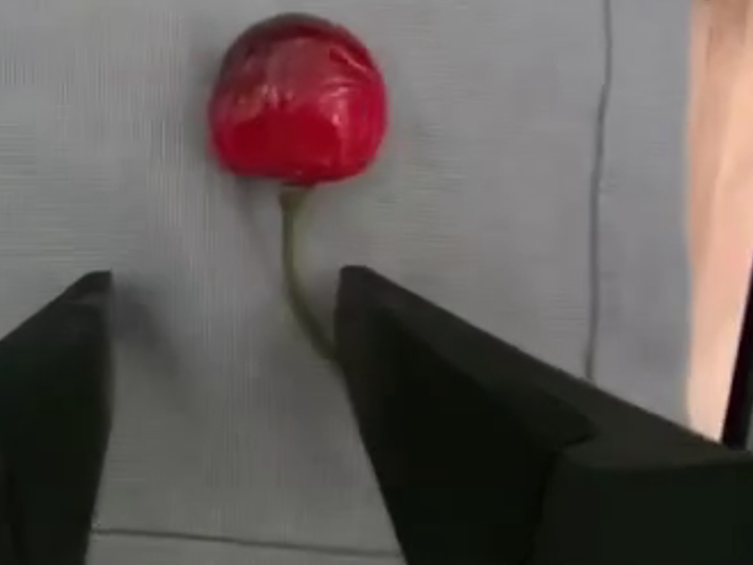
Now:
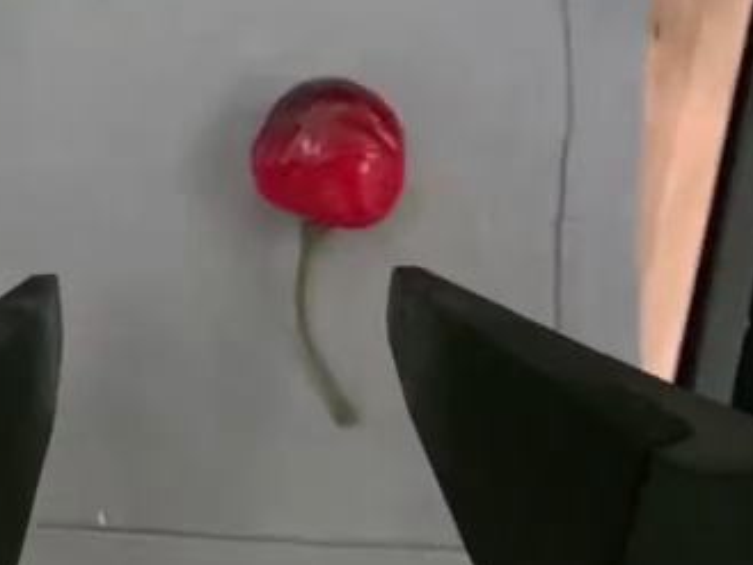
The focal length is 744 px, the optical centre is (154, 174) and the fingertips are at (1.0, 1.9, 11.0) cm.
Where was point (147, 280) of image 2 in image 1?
[120, 252]
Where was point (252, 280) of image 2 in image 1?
[231, 251]
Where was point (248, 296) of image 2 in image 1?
[228, 268]
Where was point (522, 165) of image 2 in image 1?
[555, 125]
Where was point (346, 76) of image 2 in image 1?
[317, 13]
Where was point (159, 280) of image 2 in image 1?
[132, 252]
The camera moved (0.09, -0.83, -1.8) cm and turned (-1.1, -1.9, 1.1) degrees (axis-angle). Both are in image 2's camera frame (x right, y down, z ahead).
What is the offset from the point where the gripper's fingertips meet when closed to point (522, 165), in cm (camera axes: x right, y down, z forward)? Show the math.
In image 1: (555, 125)
Lens distortion: small
With the camera's turn undone = (555, 125) rotated by (1.1, 1.9, -1.1) degrees = (587, 101)
Shift in x = 587 - 522 = 65 px
Pixels from centre = 587 - 154 = 433 px
Depth = (focal length * move right - pixels from centre * move ahead) / shift = (744 * 0.09 - 433 * (-1.8)) / 65 = (66.96 - (-779.4)) / 65 = 846.36 / 65 = 13.0 cm
Right of the camera = (x - centre x) * depth / focal length = (522 - 154) * 13.0 / 744 = 6.4 cm
Down from the camera = (y - centre y) * depth / focal length = (165 - 174) * 13.0 / 744 = -0.2 cm
From the fingertips = (right, down, depth) - fingertips = (6.4, -0.2, 13.0) - (1.0, 1.9, 11.0) = (5.4, -2.1, 2.0) cm
Would closing now pinch that exact spot? no
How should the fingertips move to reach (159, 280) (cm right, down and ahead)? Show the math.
In image 1: (132, 252)
Lens distortion: small
With the camera's turn undone = (132, 252) rotated by (1.1, 1.9, -1.1) degrees = (158, 238)
Shift in y = 238 - 280 = -42 px
Pixels from centre = 238 - 174 = 64 px
Depth = (focal length * move down - pixels from centre * move ahead) / shift = (744 * (-0.83) - 64 * (-1.8)) / (-42) = (-617.52 - (-115.2)) / (-42) = -502.32 / (-42) = 12.0 cm
Right of the camera = (x - centre x) * depth / focal length = (159 - 154) * 12.0 / 744 = 0.1 cm
Down from the camera = (y - centre y) * depth / focal length = (280 - 174) * 12.0 / 744 = 1.7 cm
From the fingertips = (right, down, depth) - fingertips = (0.1, 1.7, 12.0) - (1.0, 1.9, 11.0) = (-0.9, -0.2, 1.0) cm
Would closing now pinch that exact spot? maybe
